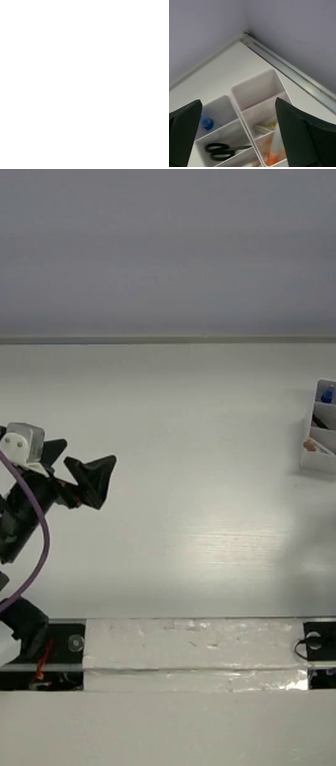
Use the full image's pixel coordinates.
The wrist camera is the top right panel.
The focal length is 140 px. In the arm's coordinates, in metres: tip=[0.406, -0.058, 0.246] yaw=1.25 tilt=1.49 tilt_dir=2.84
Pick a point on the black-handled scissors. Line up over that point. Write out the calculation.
Black-handled scissors: pixel (225, 150)
Going straight down, the gripper lands at: (260, 134)
Error right in the picture ~ -0.068 m
Error up in the picture ~ -0.024 m
Picture right, in the arm's axes = (cos(yaw), sin(yaw)) = (cos(1.25), sin(1.25)) = (0.315, 0.949)
Picture up, in the arm's axes = (-sin(yaw), cos(yaw)) = (-0.949, 0.315)
Move = error right * picture right + error up * picture up = -0.068 * (0.315, 0.949) + (-0.024) * (-0.949, 0.315) = (0.001, -0.072) m
Target = tip + move = (0.406, -0.058) + (0.001, -0.072) = (0.407, -0.130) m
Distance to move = sqrt(0.001**2 + (-0.072)**2) = 0.072 m
Lined up before moving (within 0.02 m)? 0.072 >= 0.02, so no
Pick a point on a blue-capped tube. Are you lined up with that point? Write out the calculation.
Blue-capped tube: pixel (206, 122)
Going straight down, the gripper lands at: (260, 134)
Error right in the picture ~ -0.097 m
Error up in the picture ~ 0.022 m
Picture right, in the arm's axes = (cos(yaw), sin(yaw)) = (cos(1.25), sin(1.25)) = (0.315, 0.949)
Picture up, in the arm's axes = (-sin(yaw), cos(yaw)) = (-0.949, 0.315)
Move = error right * picture right + error up * picture up = -0.097 * (0.315, 0.949) + 0.022 * (-0.949, 0.315) = (-0.051, -0.085) m
Target = tip + move = (0.406, -0.058) + (-0.051, -0.085) = (0.355, -0.143) m
Distance to move = sqrt((-0.051)**2 + (-0.085)**2) = 0.099 m
Lined up (within 0.02 m)? 0.099 >= 0.02, so no
